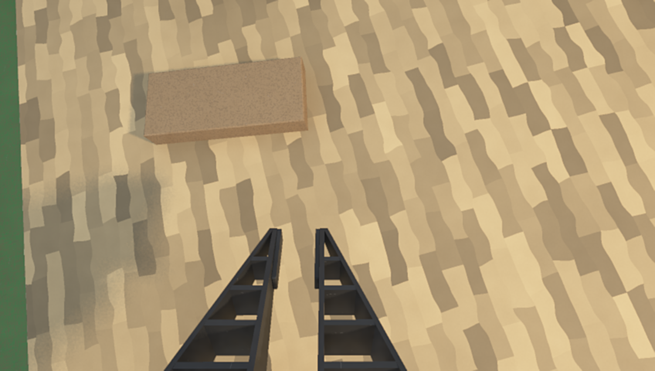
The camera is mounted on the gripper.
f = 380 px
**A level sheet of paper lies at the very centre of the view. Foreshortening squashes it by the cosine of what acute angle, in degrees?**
16 degrees

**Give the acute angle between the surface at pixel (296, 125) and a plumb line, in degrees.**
0 degrees

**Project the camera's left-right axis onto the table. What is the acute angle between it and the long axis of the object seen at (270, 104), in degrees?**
3 degrees

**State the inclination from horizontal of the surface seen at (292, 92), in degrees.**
0 degrees

